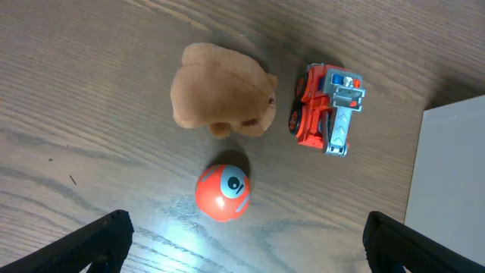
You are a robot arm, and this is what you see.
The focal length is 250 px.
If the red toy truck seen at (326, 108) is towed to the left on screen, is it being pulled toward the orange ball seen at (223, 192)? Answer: yes
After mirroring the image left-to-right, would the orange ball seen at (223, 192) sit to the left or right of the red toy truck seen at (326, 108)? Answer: right
